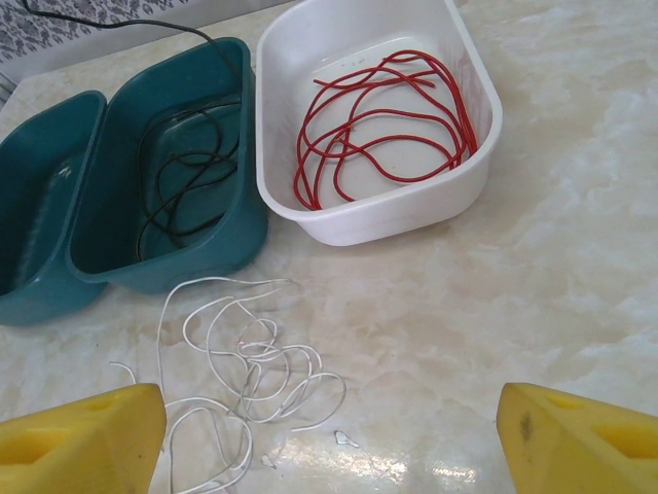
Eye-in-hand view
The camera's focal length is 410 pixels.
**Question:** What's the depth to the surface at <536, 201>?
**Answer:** 10.7 inches

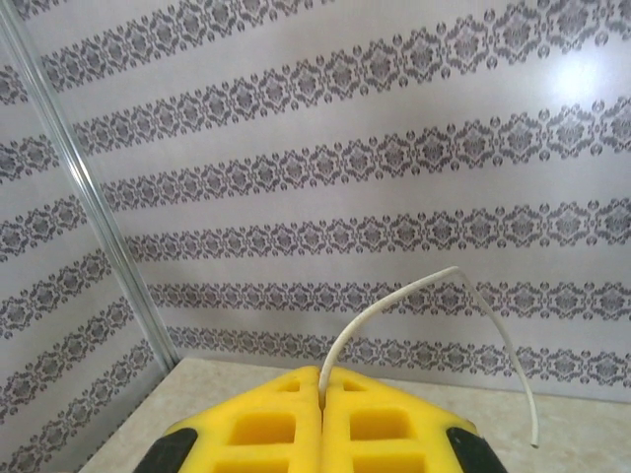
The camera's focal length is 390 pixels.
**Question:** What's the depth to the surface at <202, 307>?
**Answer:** 37.3 inches

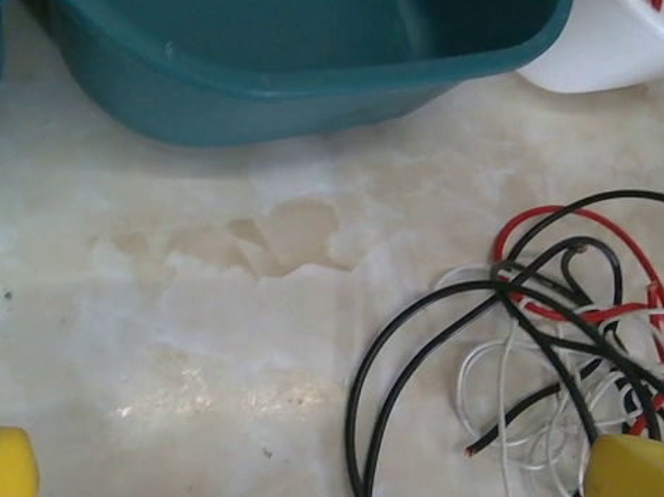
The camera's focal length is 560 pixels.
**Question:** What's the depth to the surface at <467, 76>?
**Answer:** 5.9 inches

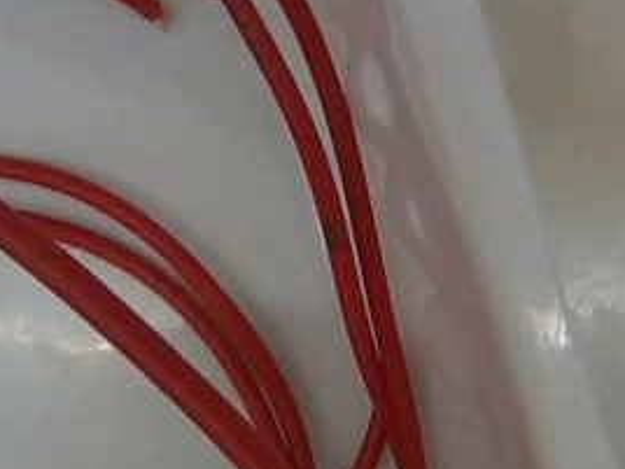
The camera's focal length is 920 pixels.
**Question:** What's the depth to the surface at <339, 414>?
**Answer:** 5.3 inches

